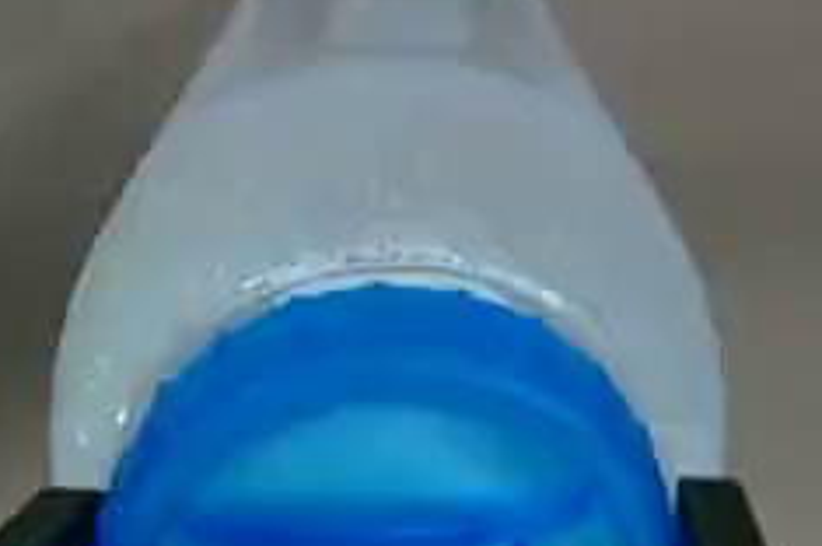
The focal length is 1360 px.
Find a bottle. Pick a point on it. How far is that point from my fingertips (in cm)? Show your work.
Where the fingertips would meet: at (392, 526), depth ≈ 15.6 cm
Bottle: at (393, 365), depth ≈ 13.6 cm
Ahead = object depth - fingertip depth = 13.6 - 15.6 = -2.0 cm
Right of the fingertips ≈ 0.1 cm
Down from the fingertips ≈ -2.3 cm
Total distance = sqrt(ahead^2 + right^2 + down^2) = sqrt((-2.0)^2 + 0.1^2 + (-2.3)^2) = 3.0 cm
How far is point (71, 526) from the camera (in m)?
0.134
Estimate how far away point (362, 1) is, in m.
0.263
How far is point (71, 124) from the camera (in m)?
0.405
